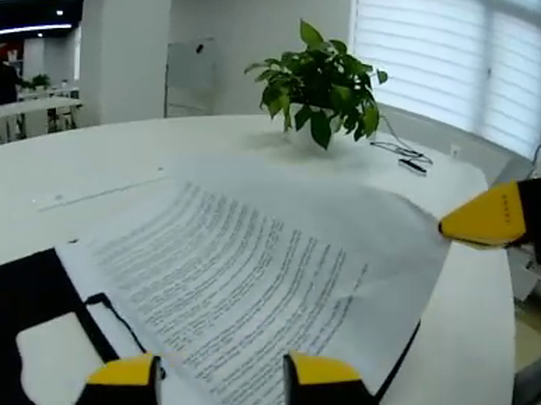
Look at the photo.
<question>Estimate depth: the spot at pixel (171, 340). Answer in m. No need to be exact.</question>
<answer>0.18 m</answer>
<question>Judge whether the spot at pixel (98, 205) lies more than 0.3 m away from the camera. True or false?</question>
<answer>true</answer>
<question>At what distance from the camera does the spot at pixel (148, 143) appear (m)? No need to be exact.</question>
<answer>0.69 m</answer>
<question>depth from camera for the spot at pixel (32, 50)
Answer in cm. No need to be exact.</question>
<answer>443 cm</answer>
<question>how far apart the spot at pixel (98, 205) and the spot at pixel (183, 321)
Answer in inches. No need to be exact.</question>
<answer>10 in</answer>
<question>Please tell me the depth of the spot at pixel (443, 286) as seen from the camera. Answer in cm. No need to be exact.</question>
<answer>30 cm</answer>
